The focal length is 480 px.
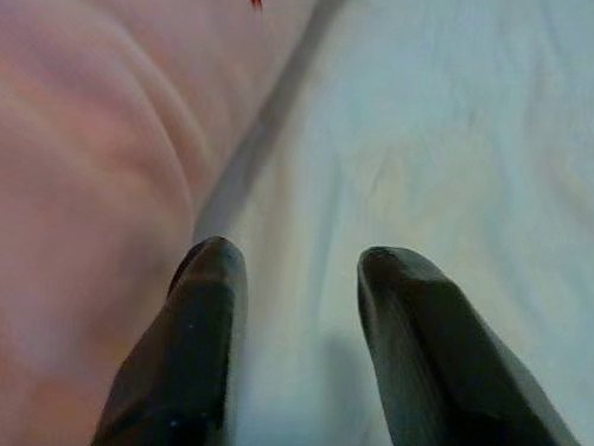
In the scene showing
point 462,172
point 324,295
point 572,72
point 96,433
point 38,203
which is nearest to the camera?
point 96,433

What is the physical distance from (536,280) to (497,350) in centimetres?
12.4

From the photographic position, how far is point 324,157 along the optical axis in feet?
0.674

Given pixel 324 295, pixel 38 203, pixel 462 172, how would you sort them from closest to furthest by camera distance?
pixel 38 203 < pixel 324 295 < pixel 462 172

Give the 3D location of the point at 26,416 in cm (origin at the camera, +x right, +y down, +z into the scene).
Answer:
(-4.6, 3.3, 7.9)

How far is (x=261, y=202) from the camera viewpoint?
18.3 centimetres

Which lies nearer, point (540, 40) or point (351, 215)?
point (351, 215)

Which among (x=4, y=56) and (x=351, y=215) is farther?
(x=351, y=215)

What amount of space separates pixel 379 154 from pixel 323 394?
0.354 feet

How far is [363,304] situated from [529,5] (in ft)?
0.817

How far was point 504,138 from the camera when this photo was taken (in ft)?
0.722

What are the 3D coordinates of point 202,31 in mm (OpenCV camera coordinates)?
(-28, -57, 141)

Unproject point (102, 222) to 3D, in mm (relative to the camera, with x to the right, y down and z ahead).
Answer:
(-39, 0, 93)

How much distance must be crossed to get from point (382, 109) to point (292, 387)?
0.454 ft

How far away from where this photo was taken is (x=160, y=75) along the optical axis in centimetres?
12.1

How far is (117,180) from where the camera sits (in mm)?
100

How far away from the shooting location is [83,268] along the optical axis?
8.8 cm

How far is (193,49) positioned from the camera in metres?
0.137

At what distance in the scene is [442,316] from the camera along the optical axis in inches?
2.83

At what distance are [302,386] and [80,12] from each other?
0.118 meters

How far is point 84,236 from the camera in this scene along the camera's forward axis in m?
0.090

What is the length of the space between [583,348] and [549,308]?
15 mm

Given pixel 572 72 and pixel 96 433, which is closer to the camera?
pixel 96 433
